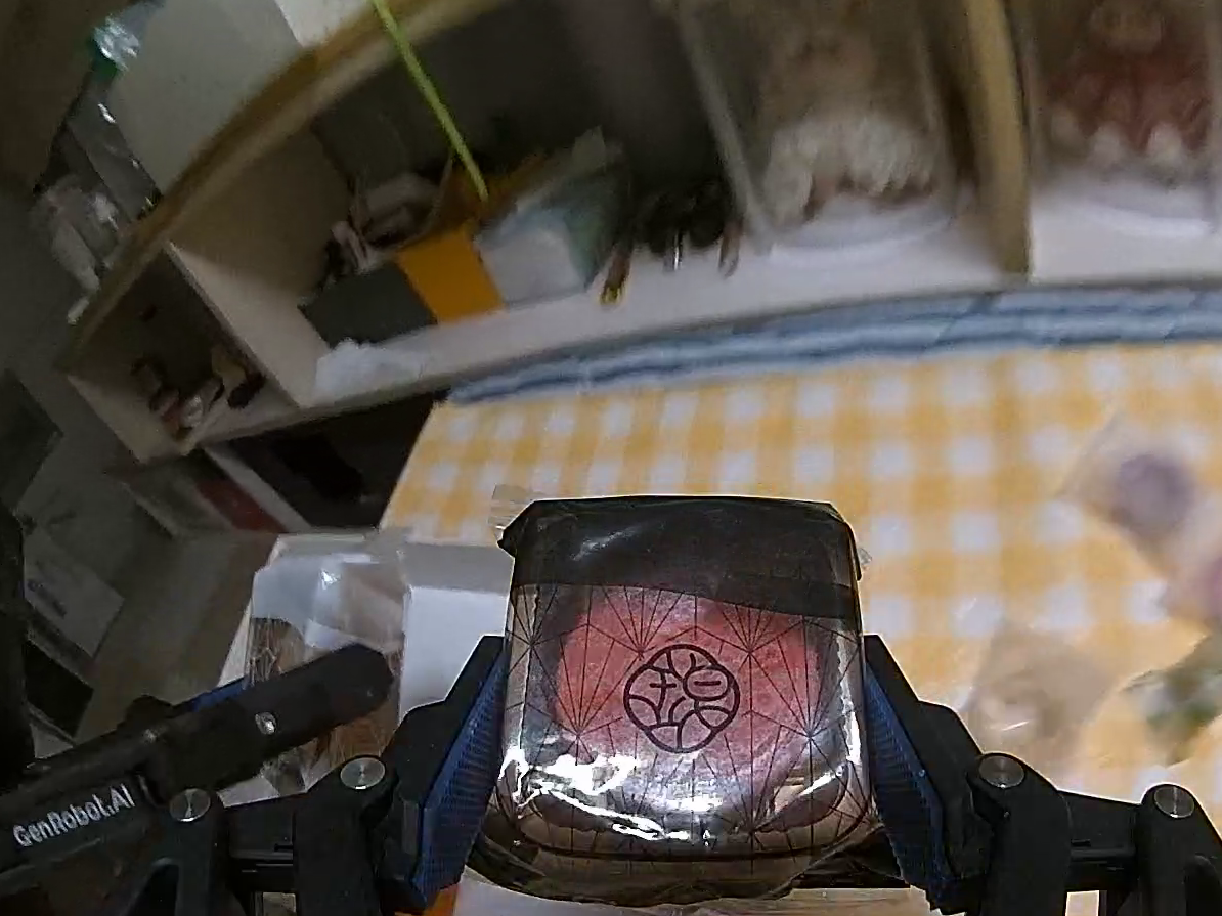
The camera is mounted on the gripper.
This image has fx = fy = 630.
<question>Need depth of the yellow checked cloth @ <998, 446> from the camera.</question>
<answer>0.264 m.</answer>
<question>What's the range from the camera to the round emblem @ <684, 682>?</question>
<answer>0.109 m.</answer>
<question>The round emblem @ <684, 682> less wide than 0.008 m? Answer yes or no.</question>
<answer>No.</answer>
